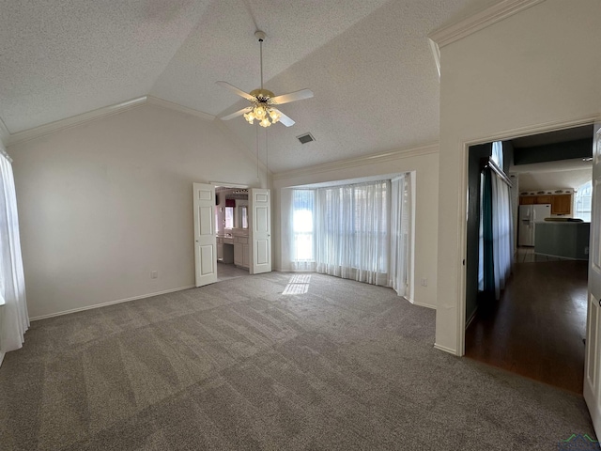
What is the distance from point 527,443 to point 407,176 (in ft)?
11.4

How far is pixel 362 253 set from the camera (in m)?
5.29

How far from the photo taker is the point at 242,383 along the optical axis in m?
2.11

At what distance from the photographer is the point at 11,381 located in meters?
2.20

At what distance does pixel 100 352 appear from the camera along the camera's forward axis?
8.64ft

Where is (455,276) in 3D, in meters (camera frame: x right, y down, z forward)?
(1.52, 0.50, 2.46)

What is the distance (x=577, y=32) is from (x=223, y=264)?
23.9ft

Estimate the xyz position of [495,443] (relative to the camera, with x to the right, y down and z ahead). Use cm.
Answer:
(119, 133, 154)

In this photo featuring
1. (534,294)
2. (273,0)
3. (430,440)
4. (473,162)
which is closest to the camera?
(430,440)

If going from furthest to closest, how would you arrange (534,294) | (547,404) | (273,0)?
(534,294) > (273,0) > (547,404)

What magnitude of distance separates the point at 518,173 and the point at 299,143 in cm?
733

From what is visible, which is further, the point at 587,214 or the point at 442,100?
the point at 587,214

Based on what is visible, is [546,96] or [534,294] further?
[534,294]

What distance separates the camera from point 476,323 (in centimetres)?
326

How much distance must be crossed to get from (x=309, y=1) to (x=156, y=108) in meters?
3.47

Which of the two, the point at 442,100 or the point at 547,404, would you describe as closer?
the point at 547,404

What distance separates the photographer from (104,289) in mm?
4043

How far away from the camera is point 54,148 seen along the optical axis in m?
3.60

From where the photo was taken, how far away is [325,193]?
6.01 meters

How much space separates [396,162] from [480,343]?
2796 millimetres

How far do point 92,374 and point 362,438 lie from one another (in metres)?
2.39

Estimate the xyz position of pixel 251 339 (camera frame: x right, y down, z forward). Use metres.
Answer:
(-0.56, 1.30, 2.85)

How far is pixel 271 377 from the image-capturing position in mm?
2191
